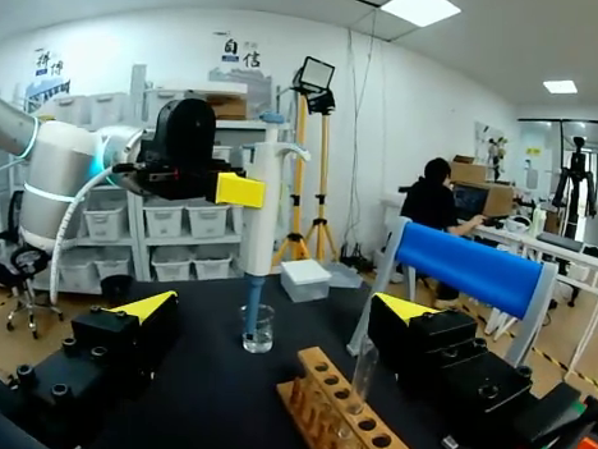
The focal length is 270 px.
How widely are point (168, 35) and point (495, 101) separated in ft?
17.065

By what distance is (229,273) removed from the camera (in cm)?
211.8

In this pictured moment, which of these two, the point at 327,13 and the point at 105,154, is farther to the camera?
the point at 327,13

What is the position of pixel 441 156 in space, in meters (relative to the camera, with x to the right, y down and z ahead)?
(1.974, -0.879, 3.251)

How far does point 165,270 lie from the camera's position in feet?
6.185

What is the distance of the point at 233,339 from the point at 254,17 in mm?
2721

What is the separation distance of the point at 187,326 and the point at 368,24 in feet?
10.139

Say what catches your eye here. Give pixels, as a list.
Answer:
- little glass beaker (260, 329)

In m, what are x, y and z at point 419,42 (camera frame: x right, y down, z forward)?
(1.532, -2.137, 2.485)

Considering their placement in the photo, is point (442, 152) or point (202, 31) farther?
point (442, 152)

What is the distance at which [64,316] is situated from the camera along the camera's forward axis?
134.4 centimetres

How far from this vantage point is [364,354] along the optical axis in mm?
238

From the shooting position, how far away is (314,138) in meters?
2.512

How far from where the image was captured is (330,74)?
175.5 centimetres

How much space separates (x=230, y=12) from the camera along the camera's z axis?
1934 mm

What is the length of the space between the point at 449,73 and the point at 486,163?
5.409ft

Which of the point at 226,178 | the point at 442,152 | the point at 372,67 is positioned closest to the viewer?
the point at 226,178

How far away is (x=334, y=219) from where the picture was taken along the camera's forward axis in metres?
2.793
